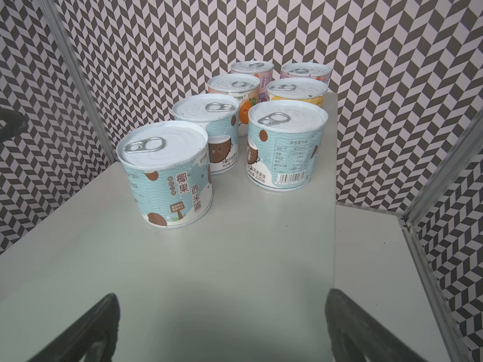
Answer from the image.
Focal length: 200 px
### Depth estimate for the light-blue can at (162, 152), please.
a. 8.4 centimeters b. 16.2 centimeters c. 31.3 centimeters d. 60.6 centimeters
b. 16.2 centimeters

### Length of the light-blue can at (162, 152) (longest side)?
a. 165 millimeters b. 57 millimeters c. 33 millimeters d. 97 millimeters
d. 97 millimeters

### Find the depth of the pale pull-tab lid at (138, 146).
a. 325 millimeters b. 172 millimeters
b. 172 millimeters

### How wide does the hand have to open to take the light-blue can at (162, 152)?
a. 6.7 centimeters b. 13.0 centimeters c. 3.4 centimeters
a. 6.7 centimeters

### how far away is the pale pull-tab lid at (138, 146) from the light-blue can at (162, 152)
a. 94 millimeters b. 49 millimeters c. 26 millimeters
c. 26 millimeters

